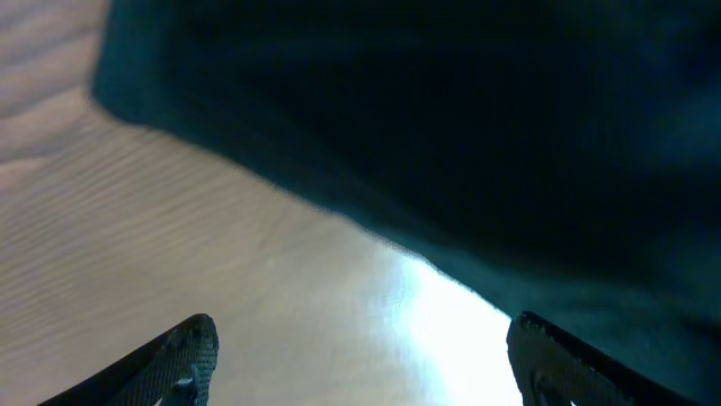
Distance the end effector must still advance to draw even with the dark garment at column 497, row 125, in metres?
approximately 0.053 m

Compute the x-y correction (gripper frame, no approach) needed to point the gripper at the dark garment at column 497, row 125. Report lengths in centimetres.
4.6 cm to the right; 4.1 cm up

